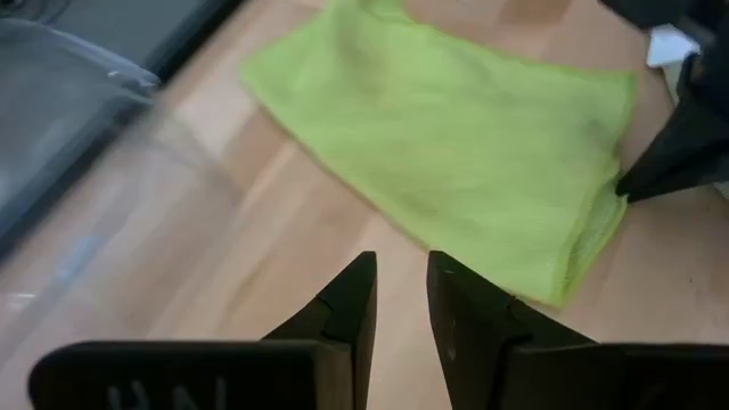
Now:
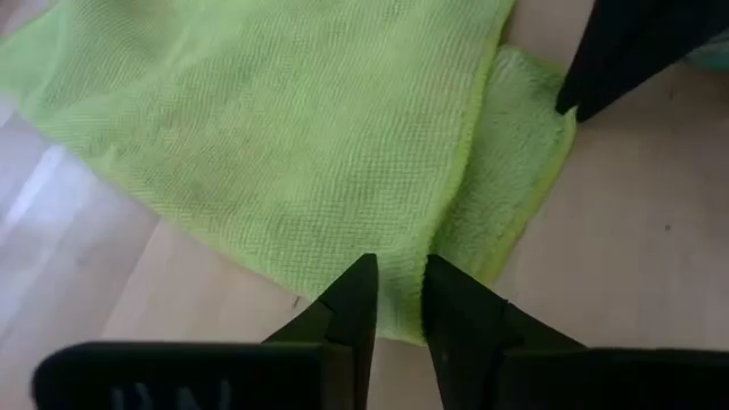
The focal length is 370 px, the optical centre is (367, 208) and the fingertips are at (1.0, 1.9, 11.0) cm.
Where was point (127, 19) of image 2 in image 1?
[352, 67]
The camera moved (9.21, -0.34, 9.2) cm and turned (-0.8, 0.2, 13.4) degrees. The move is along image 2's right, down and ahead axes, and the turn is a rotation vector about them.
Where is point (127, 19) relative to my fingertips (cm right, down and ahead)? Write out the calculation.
Same point in image 1: (352, 67)
Lens distortion: small
Corrected for the turn = (352, 67) rotated by (0.8, -0.2, -13.4) degrees = (318, 69)
Parallax in x = 318 - 127 = 191 px
Pixels from centre = 318 - 367 = -49 px
Depth = (focal length * move right - pixels from centre * move ahead) / parallax = (370 * 9.21 - (-49) * 9.2) / 191 = (3407.7 - (-450.8)) / 191 = 3858.5 / 191 = 20.2 cm
Right of the camera ≈ -13.3 cm
Down from the camera ≈ -10.4 cm
Offset = (right, down, depth) - fingertips = (-13.3, -10.4, 20.2) - (1.0, 1.9, 11.0) = (-14.3, -12.3, 9.2) cm
Is that point where the fingertips would close? no
